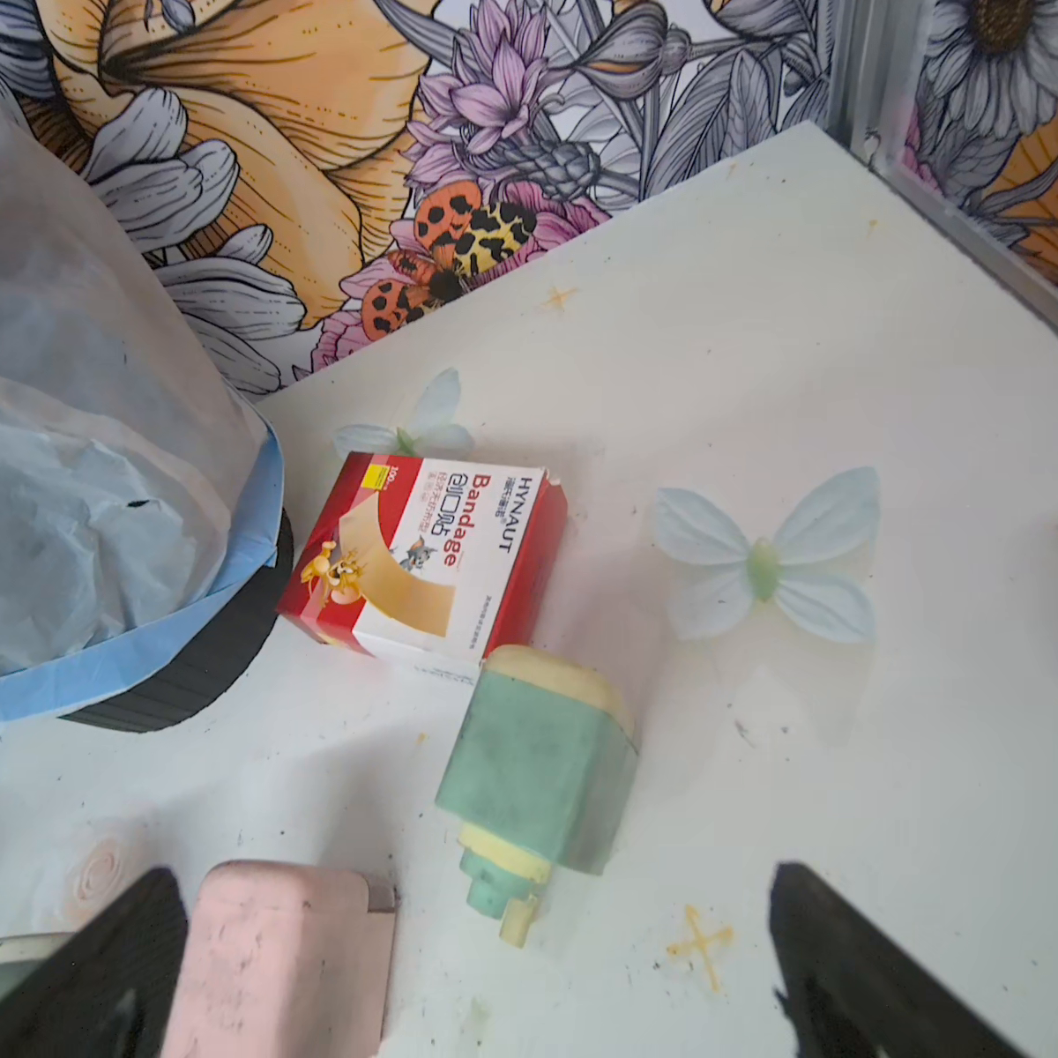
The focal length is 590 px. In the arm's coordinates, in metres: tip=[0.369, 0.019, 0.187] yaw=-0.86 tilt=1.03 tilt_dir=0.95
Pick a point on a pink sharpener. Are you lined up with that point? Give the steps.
Pink sharpener: at (282, 961)
Going straight down, the gripper lands at: (638, 911)
Offset right in the picture ~ -0.112 m
Offset up in the picture ~ -0.017 m
Picture right, in the arm's axes = (cos(yaw), sin(yaw)) = (cos(-0.86), sin(-0.86)) = (0.652, -0.758)
Picture up, in the arm's axes = (-sin(yaw), cos(yaw)) = (0.758, 0.652)
Move = offset right * picture right + offset up * picture up = -0.112 * (0.652, -0.758) + (-0.017) * (0.758, 0.652) = (-0.086, 0.074) m
New position = tip + move = (0.369, 0.019) + (-0.086, 0.074) = (0.283, 0.093) m
Distance to move = sqrt((-0.086)**2 + 0.074**2) = 0.113 m
Lined up (within 0.02 m)? 0.113 >= 0.02, so no
